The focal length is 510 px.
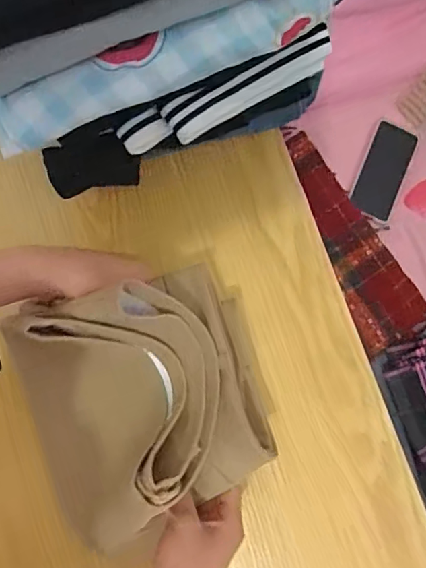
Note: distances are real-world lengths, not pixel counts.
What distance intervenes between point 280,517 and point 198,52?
390mm

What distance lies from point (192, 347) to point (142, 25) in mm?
226

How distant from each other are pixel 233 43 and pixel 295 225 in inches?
8.10

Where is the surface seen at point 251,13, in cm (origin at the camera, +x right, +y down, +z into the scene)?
(2.5, -17.3, 33.0)

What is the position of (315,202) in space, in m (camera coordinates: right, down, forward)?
(0.153, -0.121, 0.765)

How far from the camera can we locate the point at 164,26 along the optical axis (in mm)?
331

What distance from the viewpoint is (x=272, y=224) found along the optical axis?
0.503 meters

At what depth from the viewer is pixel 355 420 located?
18.52 inches

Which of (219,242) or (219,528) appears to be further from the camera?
(219,242)

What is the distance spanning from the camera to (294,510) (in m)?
0.461

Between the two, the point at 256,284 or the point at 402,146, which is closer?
the point at 256,284

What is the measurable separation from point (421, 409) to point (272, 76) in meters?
0.530

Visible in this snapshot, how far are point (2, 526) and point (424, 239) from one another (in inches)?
28.15

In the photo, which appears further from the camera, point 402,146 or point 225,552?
point 402,146

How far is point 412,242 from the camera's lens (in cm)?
82.9

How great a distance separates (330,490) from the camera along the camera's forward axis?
46.3cm

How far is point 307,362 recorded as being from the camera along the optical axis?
482mm

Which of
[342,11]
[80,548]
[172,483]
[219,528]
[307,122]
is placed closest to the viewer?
[172,483]

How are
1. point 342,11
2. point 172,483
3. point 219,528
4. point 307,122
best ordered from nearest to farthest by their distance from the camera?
point 172,483 → point 219,528 → point 342,11 → point 307,122

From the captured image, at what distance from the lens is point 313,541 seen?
455mm

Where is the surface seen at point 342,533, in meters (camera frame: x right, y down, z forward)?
(0.118, 0.225, 0.455)

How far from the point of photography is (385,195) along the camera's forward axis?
2.753 ft

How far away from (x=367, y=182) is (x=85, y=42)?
0.614m
